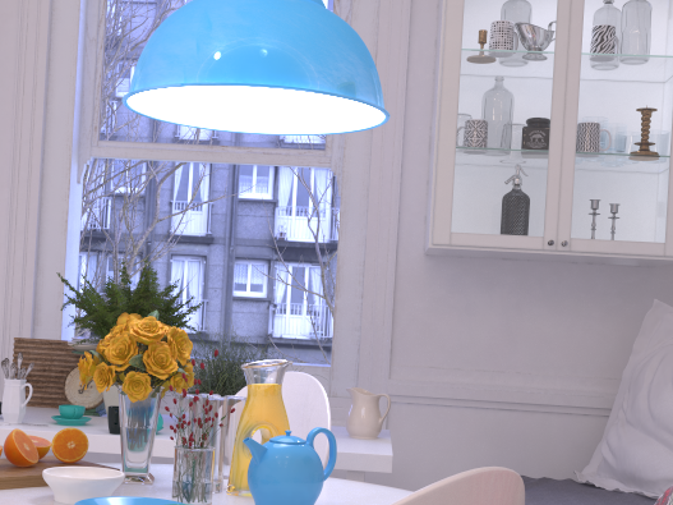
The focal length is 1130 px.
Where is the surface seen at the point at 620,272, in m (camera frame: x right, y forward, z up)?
(1.01, 4.11, -0.08)

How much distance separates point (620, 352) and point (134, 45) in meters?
2.15

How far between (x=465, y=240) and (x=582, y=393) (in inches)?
30.6

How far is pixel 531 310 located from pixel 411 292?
0.43 m

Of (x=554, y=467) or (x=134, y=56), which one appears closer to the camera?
(x=554, y=467)

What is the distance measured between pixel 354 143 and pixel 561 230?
0.88 m

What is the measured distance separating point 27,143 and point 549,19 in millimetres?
1930

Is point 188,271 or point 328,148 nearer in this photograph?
point 328,148

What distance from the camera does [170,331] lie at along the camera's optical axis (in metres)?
2.21

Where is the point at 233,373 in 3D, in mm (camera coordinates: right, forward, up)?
(-325, 3524, -380)

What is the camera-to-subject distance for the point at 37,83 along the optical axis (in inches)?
167

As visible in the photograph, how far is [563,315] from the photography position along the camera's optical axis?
411 cm

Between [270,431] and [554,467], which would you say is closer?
[270,431]

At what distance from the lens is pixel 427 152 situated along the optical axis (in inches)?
164

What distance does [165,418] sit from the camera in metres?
3.72

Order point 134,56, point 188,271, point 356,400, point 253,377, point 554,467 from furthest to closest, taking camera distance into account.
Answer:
point 188,271, point 134,56, point 554,467, point 356,400, point 253,377

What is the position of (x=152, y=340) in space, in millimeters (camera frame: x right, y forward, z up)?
(-358, 2181, -171)

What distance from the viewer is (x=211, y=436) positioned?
7.16 feet

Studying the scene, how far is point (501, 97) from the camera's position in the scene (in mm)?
3769

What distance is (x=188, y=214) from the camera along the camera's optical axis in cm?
756

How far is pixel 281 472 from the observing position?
6.46ft

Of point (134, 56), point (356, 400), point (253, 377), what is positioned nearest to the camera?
point (253, 377)

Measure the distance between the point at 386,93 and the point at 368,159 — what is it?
24 centimetres
